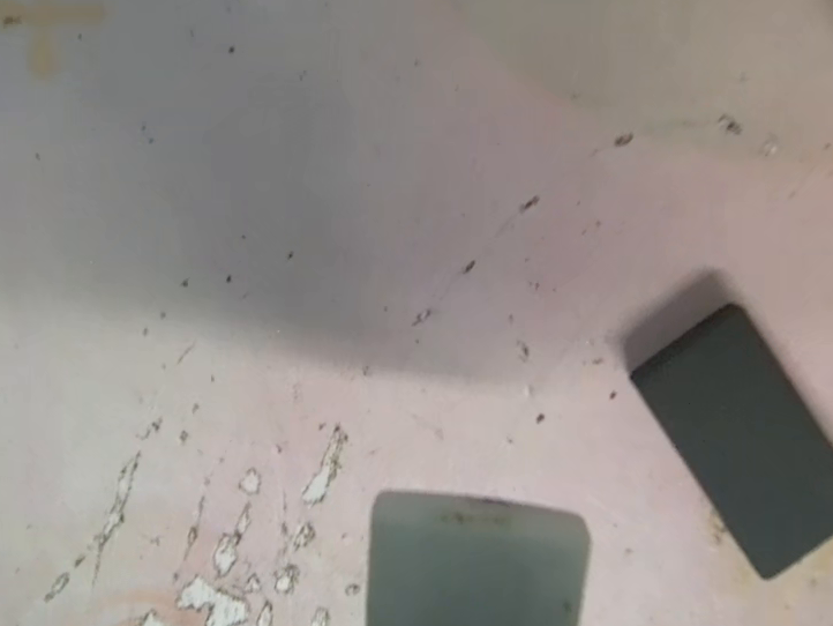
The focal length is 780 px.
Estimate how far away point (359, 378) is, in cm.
16.1
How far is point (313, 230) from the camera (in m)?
0.160
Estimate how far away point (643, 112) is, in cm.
15.6
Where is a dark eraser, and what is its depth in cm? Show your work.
Location: (727, 405)
Edge pixels: (682, 336), (817, 545)
Size in the image = sqrt((817 - 682)**2 + (545 - 336)**2) = 249 px
True size ~ 4.5 cm
Depth = focal length * true size / size in the image = 780 * 4.5 / 249 = 14.1 cm
